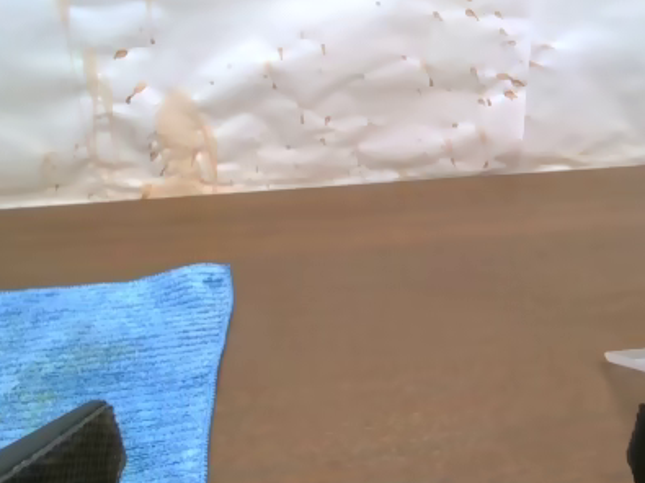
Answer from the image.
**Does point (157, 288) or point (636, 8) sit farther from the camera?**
point (636, 8)

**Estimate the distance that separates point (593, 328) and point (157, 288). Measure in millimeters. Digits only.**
342

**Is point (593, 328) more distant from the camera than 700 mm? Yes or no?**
No.

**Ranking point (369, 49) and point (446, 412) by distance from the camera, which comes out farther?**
point (369, 49)

